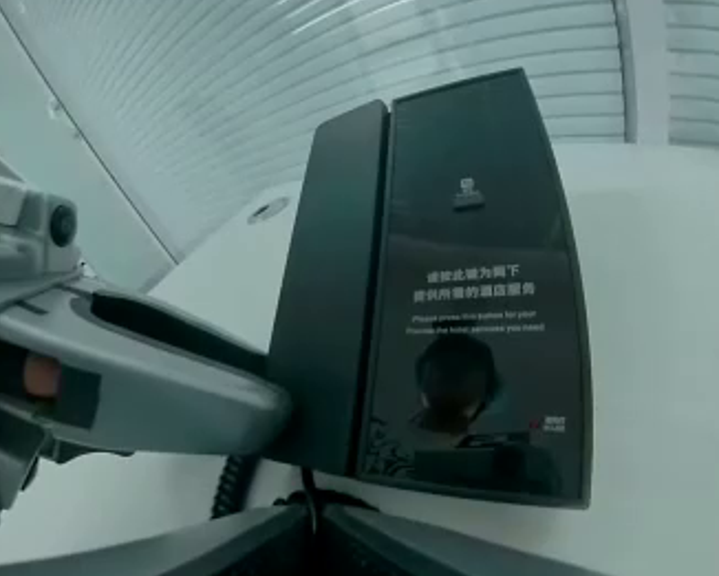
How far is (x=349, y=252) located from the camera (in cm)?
13.8

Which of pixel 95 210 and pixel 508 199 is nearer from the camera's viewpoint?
pixel 508 199

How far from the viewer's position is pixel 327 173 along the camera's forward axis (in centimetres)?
16.8

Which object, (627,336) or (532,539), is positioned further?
(627,336)

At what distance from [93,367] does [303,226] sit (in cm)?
10.9

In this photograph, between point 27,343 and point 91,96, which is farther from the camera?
point 91,96

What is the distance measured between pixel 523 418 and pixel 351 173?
12.7 centimetres

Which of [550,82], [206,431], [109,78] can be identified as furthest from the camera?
[109,78]

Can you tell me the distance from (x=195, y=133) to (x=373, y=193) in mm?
573

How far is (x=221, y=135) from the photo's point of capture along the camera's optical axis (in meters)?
0.54

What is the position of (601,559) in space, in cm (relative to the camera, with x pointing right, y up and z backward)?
(8.8, -8.9, -8.0)

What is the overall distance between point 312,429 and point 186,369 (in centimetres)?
4.8

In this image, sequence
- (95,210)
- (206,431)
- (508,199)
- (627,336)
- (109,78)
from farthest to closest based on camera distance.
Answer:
(95,210) > (109,78) > (627,336) > (508,199) > (206,431)

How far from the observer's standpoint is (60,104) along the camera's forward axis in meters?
0.64

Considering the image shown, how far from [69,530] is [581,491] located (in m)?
0.31

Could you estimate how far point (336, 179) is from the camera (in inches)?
6.40

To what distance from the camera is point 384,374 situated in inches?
4.28

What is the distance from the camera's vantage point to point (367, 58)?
37.5cm

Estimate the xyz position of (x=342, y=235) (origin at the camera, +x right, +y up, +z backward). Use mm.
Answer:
(-7, 23, -144)

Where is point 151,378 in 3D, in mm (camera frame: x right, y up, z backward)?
(-60, -24, -82)

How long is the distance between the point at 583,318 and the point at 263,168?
0.57 metres

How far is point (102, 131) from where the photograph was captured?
661 mm

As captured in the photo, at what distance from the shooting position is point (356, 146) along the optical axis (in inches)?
6.58
